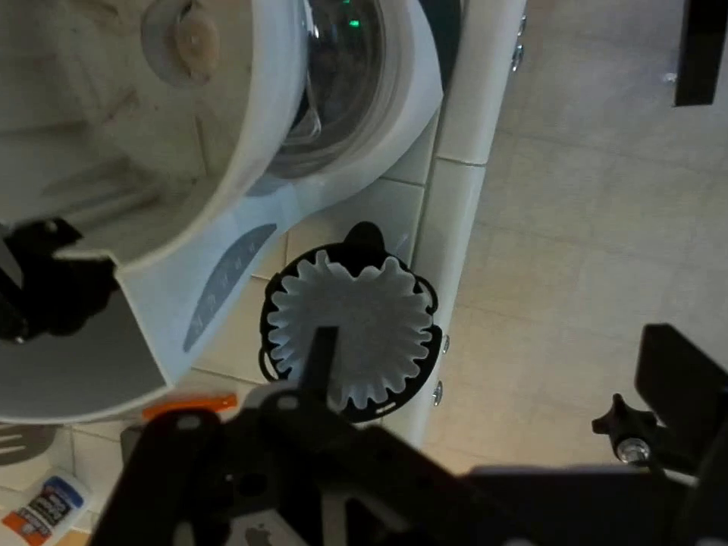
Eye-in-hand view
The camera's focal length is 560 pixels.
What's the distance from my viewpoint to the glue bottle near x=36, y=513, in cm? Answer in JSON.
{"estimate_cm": 59.2}
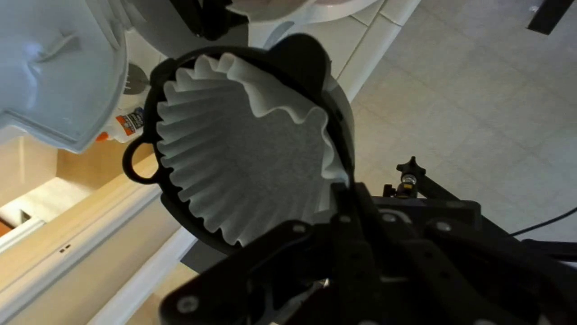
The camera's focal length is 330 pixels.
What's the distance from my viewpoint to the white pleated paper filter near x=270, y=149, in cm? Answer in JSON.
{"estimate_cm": 23.8}
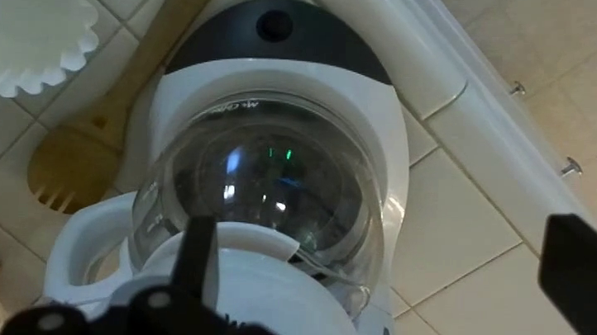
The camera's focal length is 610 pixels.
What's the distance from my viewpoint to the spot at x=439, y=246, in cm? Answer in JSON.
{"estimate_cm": 50.6}
